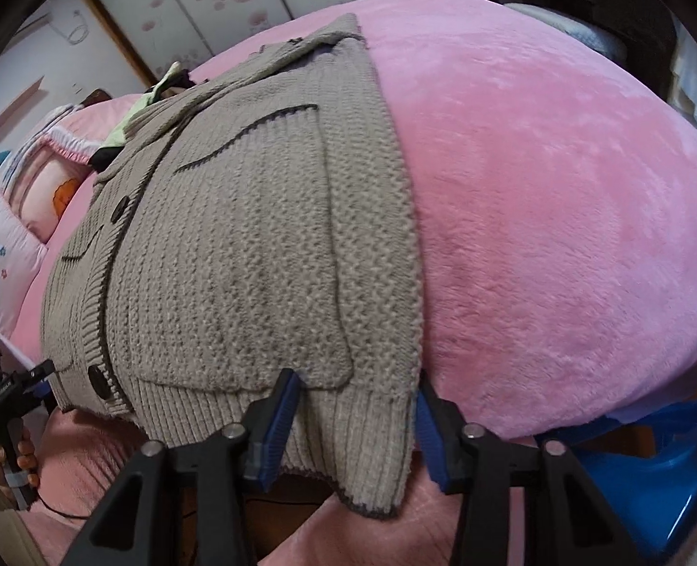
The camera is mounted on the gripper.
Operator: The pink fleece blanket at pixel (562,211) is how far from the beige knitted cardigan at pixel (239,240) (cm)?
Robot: 13.9 centimetres
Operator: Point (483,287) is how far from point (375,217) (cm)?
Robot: 4.8 centimetres
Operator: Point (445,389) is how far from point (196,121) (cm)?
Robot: 36.4 centimetres
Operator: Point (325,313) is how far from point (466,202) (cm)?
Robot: 7.0 centimetres
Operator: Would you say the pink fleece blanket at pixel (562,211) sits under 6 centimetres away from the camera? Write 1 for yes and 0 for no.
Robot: 0
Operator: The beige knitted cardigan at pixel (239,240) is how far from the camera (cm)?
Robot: 12.5 centimetres
